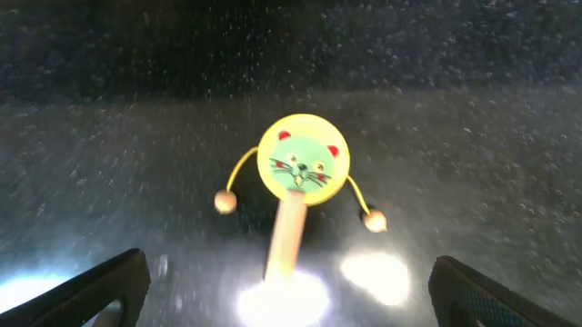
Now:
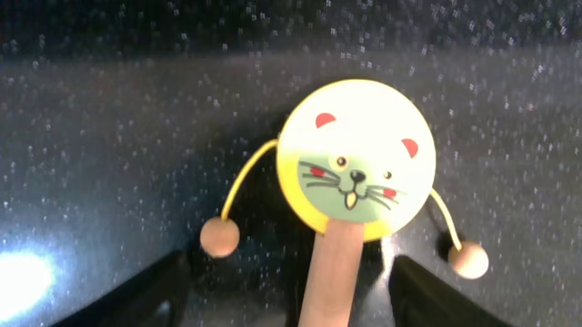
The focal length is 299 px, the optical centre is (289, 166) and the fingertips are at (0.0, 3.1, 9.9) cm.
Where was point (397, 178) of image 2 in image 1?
[326, 168]
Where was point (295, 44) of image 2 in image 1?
[270, 94]
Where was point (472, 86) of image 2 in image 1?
[376, 116]
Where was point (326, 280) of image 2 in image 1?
[281, 222]
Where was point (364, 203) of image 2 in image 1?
[306, 183]
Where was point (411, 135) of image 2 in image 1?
[334, 144]
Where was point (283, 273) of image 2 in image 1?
[262, 225]
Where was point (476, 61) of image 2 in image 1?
[377, 101]
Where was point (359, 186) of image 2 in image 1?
[303, 172]
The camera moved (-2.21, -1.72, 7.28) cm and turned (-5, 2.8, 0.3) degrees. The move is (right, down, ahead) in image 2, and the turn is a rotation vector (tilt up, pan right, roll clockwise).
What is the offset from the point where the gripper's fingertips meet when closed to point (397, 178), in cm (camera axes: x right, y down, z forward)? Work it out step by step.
Match in image 1: (326, 168)
Lens distortion: small
Corrected for the turn = (326, 168) rotated by (5, -2.8, -0.3) degrees = (311, 142)
Shift in x = 311 - 397 = -86 px
Pixels from centre = 311 - 289 = 22 px
Depth = (focal length · move right - pixels from centre · move ahead) / shift = (299 · (-2.21) - 22 · 7.28) / (-86) = (-660.79 - 160.16) / (-86) = -820.95 / (-86) = 9.5 cm
Right of the camera = (x - centre x) · depth / focal length = (397 - 289) · 9.5 / 299 = 3.4 cm
Down from the camera = (y - centre y) · depth / focal length = (178 - 166) · 9.5 / 299 = 0.4 cm
Offset = (right, down, depth) - fingertips = (3.4, 0.4, 9.5) - (0.0, 3.1, 9.9) = (3.4, -2.7, -0.4) cm
Between the fingers? no
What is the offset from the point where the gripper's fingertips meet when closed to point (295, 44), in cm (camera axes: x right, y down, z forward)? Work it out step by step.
Match in image 1: (270, 94)
Lens distortion: small
Corrected for the turn = (270, 94) rotated by (5, -2.8, -0.3) degrees = (254, 65)
Shift in x = 254 - 295 = -41 px
Pixels from centre = 254 - 289 = -35 px
Depth = (focal length · move right - pixels from centre · move ahead) / shift = (299 · (-2.21) - (-35) · 7.28) / (-41) = (-660.79 - (-254.8)) / (-41) = -405.99 / (-41) = 9.9 cm
Right of the camera = (x - centre x) · depth / focal length = (295 - 289) · 9.9 / 299 = 0.2 cm
Down from the camera = (y - centre y) · depth / focal length = (44 - 166) · 9.9 / 299 = -4.0 cm
Offset = (right, down, depth) - fingertips = (0.2, -4.0, 9.9) - (0.0, 3.1, 9.9) = (0.2, -7.1, 0.0) cm
Between the fingers? no
